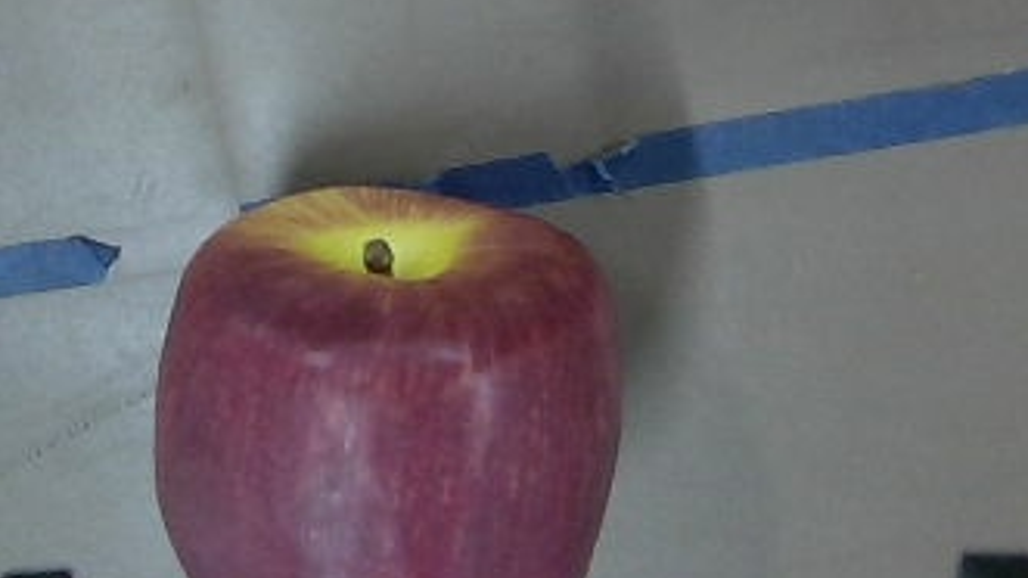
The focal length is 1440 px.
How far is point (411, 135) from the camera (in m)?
0.264
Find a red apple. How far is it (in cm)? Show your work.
Location: (389, 368)
Edges: (158, 424), (613, 462)
Span in pixels = sqrt((613 - 158)^2 + (462 - 424)^2) = 457 px
Real span ≈ 6.9 cm
Distance = focal length * real span / span in pixels = 1440 * 6.9 / 457 = 21.7 cm
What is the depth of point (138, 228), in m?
0.274
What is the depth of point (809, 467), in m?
0.269
